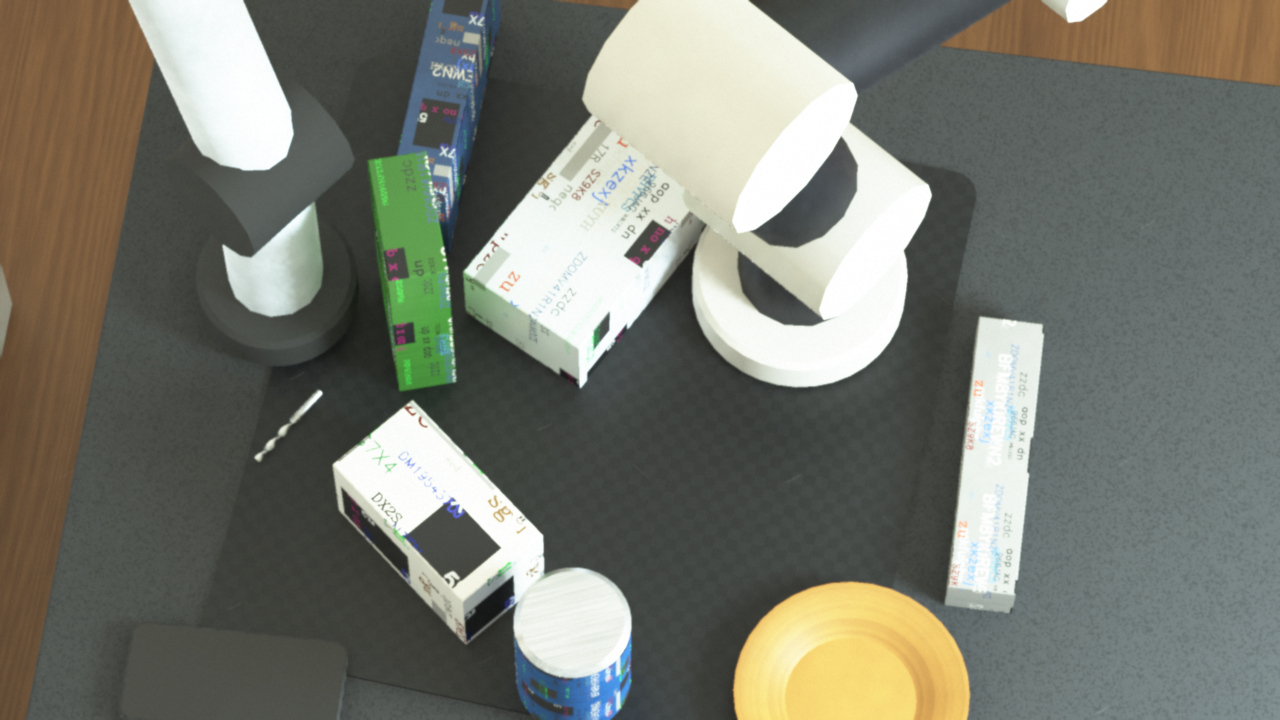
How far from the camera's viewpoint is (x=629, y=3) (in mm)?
3964

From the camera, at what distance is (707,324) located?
10.126ft

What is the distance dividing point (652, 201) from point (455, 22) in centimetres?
18.1

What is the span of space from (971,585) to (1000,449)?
0.323 feet

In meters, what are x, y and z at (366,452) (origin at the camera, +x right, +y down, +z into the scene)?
(-0.177, 0.060, 2.988)

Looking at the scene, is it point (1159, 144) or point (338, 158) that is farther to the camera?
point (1159, 144)

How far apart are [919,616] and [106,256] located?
1088 mm

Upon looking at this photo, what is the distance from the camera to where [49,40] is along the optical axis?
3.945m

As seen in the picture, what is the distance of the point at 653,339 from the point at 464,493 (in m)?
0.206

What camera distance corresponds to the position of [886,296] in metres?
3.085

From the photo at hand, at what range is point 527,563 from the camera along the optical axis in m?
2.986

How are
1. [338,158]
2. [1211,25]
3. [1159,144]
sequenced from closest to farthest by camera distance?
1. [338,158]
2. [1159,144]
3. [1211,25]

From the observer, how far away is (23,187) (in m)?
3.888

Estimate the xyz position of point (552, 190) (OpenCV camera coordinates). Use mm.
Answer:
(-58, -113, 3082)

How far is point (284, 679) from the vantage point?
9.840 ft

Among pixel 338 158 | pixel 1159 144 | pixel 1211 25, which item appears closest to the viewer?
pixel 338 158

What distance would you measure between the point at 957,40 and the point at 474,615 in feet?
3.694

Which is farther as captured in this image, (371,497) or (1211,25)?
(1211,25)

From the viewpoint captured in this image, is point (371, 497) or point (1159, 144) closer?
point (371, 497)

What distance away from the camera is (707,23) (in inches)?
105.14

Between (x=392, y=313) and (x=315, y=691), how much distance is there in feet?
0.822

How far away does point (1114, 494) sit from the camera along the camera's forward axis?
306.7 centimetres

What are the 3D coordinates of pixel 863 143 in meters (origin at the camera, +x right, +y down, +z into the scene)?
(0.143, -0.139, 2.965)
